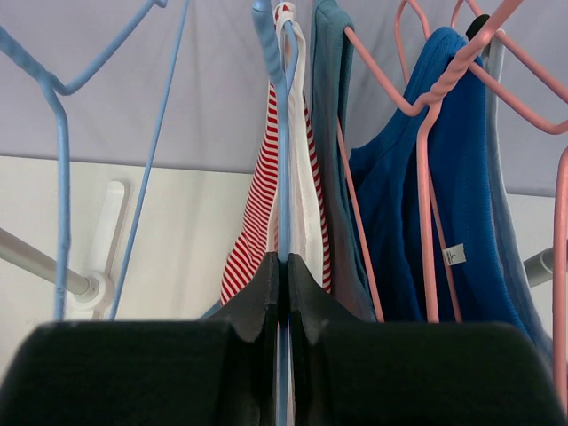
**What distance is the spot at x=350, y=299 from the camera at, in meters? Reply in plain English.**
That's 0.244 meters.

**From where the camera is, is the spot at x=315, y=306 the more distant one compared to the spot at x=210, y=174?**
nope

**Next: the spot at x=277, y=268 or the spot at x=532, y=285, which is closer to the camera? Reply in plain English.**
That would be the spot at x=277, y=268.

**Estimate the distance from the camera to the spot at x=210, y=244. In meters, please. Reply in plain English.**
Depth: 0.557 meters.

